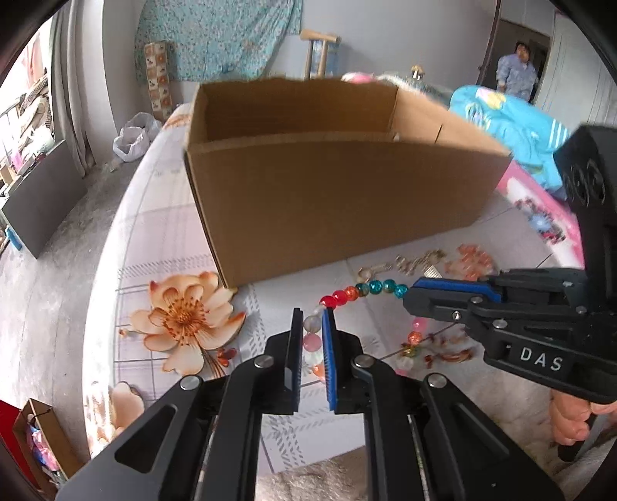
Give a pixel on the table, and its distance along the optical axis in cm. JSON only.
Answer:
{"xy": [154, 231], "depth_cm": 20.6}

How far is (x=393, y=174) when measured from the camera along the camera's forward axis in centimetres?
13.6

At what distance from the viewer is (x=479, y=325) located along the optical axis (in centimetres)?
11.4

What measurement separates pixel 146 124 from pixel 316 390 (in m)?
1.927

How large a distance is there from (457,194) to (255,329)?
0.212 meters

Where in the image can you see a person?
(517, 69)

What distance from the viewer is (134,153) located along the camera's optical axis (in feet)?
3.689

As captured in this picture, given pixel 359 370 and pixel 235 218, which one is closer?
pixel 359 370

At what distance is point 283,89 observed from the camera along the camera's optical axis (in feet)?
0.832

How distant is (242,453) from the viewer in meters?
0.042

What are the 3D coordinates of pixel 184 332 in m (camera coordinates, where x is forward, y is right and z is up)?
(0.151, -0.091, -0.053)

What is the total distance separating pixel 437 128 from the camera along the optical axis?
264 mm

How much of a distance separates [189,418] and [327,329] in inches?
2.73

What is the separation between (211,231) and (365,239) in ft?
0.392

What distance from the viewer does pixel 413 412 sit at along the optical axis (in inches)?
2.45

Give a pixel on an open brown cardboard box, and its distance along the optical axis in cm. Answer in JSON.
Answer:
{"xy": [339, 193], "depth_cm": 13.4}

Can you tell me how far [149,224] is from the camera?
212mm

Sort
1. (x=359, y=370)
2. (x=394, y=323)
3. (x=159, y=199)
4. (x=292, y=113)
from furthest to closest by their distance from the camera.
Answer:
(x=292, y=113)
(x=159, y=199)
(x=394, y=323)
(x=359, y=370)

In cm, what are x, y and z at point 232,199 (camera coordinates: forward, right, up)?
(11.3, -3.8, 3.0)

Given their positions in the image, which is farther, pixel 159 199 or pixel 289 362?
pixel 159 199
